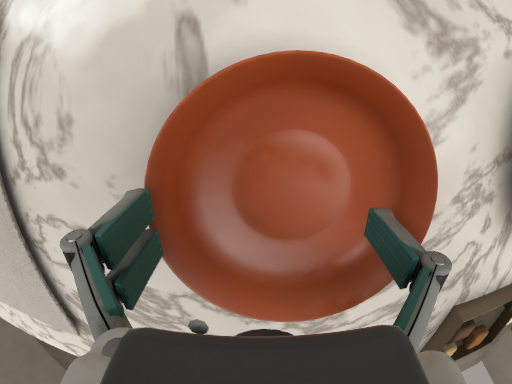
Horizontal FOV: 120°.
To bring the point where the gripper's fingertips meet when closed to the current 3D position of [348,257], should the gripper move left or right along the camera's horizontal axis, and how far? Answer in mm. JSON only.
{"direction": "right", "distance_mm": 72}

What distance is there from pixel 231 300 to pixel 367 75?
0.170m

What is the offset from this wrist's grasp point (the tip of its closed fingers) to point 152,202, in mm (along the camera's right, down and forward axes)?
(-64, -11, 2)

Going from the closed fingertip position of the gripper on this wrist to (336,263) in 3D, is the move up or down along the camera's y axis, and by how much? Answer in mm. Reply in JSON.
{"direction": "down", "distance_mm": 41}

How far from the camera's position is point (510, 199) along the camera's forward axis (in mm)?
185

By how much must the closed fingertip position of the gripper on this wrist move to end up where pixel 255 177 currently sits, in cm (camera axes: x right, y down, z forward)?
(-0.3, -2.8, 4.2)

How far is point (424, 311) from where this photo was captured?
0.199ft

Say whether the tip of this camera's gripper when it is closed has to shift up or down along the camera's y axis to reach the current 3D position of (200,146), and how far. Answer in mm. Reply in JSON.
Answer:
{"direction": "up", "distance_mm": 47}

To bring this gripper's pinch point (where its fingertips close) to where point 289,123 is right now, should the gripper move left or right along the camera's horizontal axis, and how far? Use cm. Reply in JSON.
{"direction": "right", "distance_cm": 1.9}

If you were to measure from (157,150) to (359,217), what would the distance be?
0.150 metres

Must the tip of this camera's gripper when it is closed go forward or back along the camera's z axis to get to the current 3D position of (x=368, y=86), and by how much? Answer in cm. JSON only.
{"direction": "back", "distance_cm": 2.1}

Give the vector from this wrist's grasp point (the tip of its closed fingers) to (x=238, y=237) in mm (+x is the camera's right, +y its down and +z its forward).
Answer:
(-17, 18, 58)

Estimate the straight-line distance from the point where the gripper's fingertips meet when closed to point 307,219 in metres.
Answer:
0.066

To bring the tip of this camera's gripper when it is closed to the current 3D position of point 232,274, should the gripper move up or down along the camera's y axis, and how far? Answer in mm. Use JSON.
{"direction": "down", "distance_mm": 47}

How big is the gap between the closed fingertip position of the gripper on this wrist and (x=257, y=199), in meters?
0.050

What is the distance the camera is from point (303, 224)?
188 millimetres

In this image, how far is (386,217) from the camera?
0.373 ft

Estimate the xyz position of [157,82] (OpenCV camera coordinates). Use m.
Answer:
(-0.070, -0.078, 0.153)

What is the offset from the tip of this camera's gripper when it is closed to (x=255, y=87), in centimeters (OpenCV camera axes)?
(-0.3, -7.7, -0.1)

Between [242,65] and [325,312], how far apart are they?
174 mm
